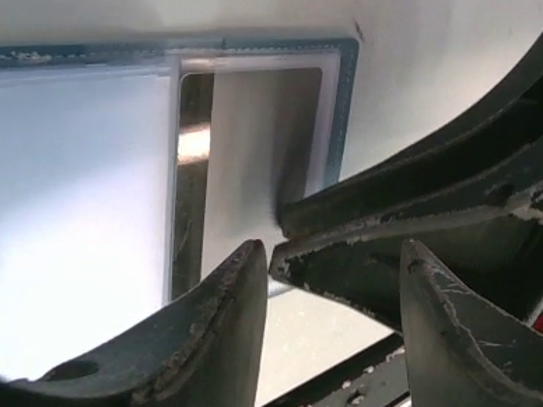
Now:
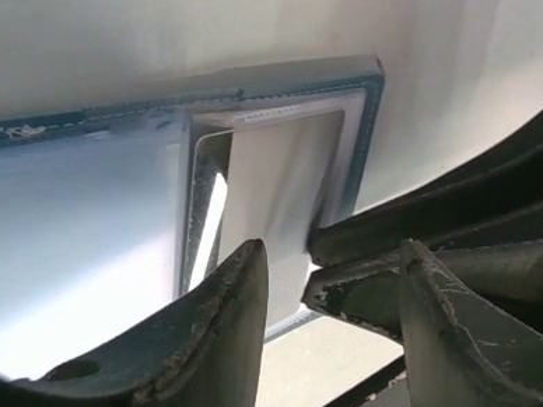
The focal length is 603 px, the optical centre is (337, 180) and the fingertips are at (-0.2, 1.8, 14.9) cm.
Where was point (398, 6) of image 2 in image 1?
out of view
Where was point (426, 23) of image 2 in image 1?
out of view
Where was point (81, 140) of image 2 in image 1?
[82, 69]
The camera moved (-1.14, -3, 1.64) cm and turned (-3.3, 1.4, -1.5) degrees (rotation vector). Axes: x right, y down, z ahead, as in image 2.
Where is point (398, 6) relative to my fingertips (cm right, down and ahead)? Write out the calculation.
In image 1: out of view, so can't triangulate
Depth ≈ 20.1 cm
Right of the camera = (x − centre x) × depth ÷ focal length = (398 − 337) × 20.1 ÷ 603 = 2.0 cm
Down from the camera = (y − centre y) × depth ÷ focal length = (6 − 180) × 20.1 ÷ 603 = -5.8 cm
From the fingertips = (right, down, depth) − fingertips = (2.0, -5.8, 20.1) − (-0.2, 1.8, 14.9) = (2.2, -7.6, 5.2) cm
Between the fingers? no
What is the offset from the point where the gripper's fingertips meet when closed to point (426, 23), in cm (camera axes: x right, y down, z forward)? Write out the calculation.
In image 1: out of view, so can't triangulate
Depth ≈ 21.6 cm
Right of the camera = (x − centre x) × depth ÷ focal length = (426 − 337) × 21.6 ÷ 603 = 3.2 cm
Down from the camera = (y − centre y) × depth ÷ focal length = (23 − 180) × 21.6 ÷ 603 = -5.6 cm
From the fingertips = (right, down, depth) − fingertips = (3.2, -5.6, 21.6) − (-0.2, 1.8, 14.9) = (3.4, -7.4, 6.7) cm
Between the fingers? no
